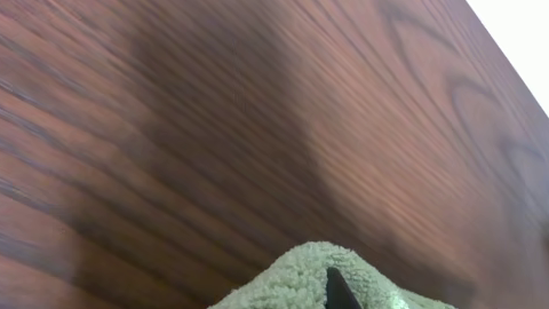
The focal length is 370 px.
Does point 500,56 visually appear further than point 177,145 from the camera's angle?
Yes

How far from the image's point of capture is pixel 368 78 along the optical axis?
0.823 ft

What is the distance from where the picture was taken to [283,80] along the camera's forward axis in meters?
0.21

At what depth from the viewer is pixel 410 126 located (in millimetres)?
271

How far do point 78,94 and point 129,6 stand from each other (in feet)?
0.15

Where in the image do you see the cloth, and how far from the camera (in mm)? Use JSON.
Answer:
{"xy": [284, 292], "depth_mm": 80}

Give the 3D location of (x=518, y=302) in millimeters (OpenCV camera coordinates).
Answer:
(239, 146, 341)

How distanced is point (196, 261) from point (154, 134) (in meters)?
0.06

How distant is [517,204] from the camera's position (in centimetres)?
36.6

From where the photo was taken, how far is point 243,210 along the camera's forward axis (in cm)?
18.4

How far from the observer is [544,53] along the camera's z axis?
0.38 metres

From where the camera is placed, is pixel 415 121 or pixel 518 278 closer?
pixel 415 121

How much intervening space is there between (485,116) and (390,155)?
0.16 metres

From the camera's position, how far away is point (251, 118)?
193 millimetres

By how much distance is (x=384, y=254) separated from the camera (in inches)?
9.39

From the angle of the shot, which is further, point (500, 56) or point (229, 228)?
point (500, 56)

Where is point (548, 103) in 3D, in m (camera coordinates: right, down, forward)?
(0.349, -0.065, 0.440)
